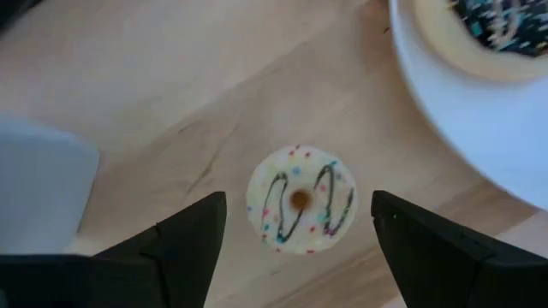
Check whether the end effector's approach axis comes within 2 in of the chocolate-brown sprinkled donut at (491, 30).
no
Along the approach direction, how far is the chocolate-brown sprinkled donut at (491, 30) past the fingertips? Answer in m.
about 0.016 m
